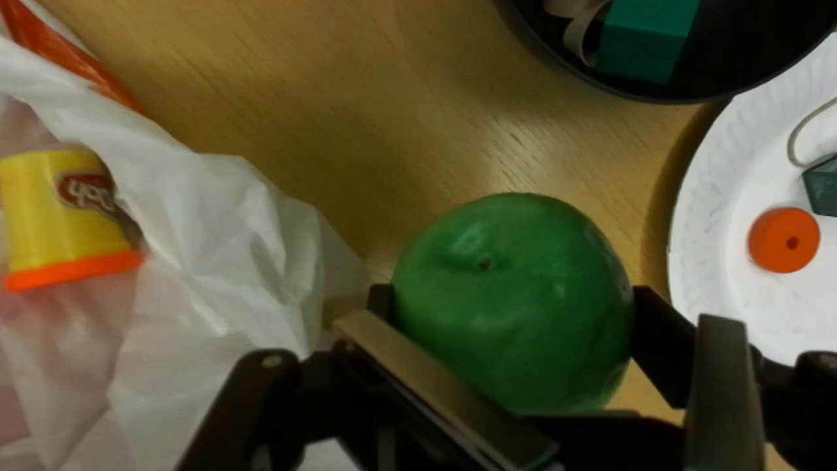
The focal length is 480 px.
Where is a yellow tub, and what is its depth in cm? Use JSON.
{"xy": [63, 209], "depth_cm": 20.0}
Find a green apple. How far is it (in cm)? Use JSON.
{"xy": [517, 307], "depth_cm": 12.5}
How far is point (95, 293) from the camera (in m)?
0.236
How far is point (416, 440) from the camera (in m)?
0.094
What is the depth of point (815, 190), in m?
0.262
